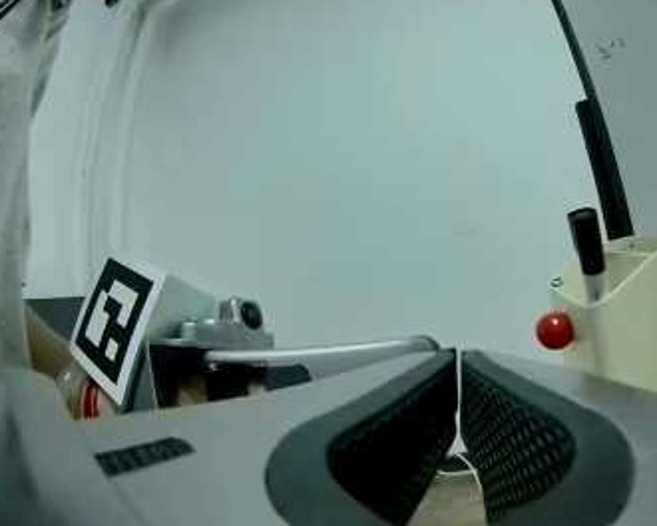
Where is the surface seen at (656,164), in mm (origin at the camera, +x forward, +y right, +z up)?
(140, 266, 72)

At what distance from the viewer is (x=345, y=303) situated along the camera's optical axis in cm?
150.0

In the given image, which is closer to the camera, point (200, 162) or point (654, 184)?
point (654, 184)

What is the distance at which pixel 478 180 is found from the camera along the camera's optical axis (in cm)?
119.1

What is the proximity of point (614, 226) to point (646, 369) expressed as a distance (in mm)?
191

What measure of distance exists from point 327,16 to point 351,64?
394mm

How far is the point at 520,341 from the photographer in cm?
120.8

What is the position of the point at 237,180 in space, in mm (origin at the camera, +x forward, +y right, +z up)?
(1672, -502, 423)

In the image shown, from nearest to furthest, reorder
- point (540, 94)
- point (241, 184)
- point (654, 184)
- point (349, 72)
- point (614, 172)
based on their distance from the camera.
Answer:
point (654, 184)
point (614, 172)
point (540, 94)
point (349, 72)
point (241, 184)

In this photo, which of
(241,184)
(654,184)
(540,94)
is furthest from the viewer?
(241,184)

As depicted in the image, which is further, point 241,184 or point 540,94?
point 241,184

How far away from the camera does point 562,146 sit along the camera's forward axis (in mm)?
1011

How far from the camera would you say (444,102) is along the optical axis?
121.1 cm

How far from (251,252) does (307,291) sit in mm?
366

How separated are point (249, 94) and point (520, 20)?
1.568m

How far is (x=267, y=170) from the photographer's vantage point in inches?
62.76

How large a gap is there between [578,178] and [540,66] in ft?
2.030

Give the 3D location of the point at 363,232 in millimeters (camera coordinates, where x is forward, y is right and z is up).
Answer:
(1423, 157, 141)

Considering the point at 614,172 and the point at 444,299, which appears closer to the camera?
the point at 614,172

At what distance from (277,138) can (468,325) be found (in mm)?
1335

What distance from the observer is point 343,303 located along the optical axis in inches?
59.23

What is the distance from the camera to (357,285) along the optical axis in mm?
1465

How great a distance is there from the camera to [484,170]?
117.5 cm
